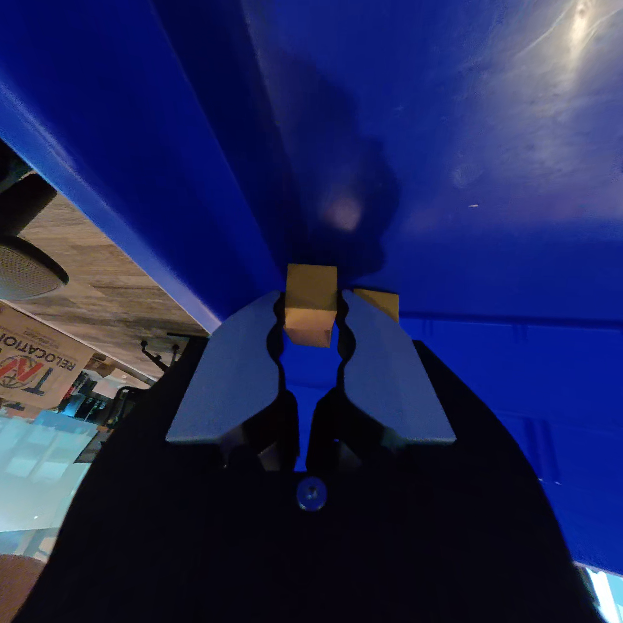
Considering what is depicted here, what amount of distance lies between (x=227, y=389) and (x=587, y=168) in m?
0.127

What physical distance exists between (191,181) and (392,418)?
9.6 centimetres

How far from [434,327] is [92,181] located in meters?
0.162

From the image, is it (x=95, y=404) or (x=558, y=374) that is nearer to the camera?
(x=558, y=374)

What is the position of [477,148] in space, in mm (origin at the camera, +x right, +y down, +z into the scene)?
(51, -50, 82)

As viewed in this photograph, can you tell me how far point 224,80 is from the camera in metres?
0.081

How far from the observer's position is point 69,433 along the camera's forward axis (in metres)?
3.624

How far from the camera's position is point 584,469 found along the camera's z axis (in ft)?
0.367

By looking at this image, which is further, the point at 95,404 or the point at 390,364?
the point at 95,404

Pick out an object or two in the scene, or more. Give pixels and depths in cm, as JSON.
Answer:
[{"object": "blue bin", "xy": [474, 133], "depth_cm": 7.9}, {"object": "small yellow block", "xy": [310, 286], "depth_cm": 12.7}]

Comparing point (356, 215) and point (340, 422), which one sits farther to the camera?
point (356, 215)

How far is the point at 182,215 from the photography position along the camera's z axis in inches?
3.43

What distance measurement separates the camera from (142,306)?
198.0 cm

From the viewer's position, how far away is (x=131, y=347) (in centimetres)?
288.1

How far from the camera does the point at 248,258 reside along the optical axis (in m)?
0.123

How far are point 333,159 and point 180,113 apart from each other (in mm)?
50

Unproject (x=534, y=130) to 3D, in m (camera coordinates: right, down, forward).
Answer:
(0.064, -0.052, 0.076)

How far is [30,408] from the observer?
9.902 feet
